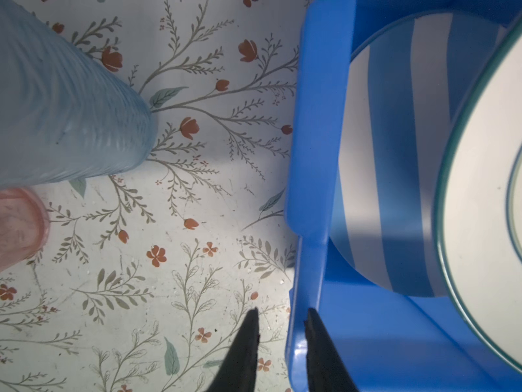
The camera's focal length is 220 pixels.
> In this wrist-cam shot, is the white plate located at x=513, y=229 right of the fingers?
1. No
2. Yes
2.
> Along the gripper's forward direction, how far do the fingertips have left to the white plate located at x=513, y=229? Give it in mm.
23 mm
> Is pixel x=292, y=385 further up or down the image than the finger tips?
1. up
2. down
2.
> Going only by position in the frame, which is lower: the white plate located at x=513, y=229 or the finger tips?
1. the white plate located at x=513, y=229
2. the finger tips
2.
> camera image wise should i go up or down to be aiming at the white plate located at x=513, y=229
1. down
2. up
2.
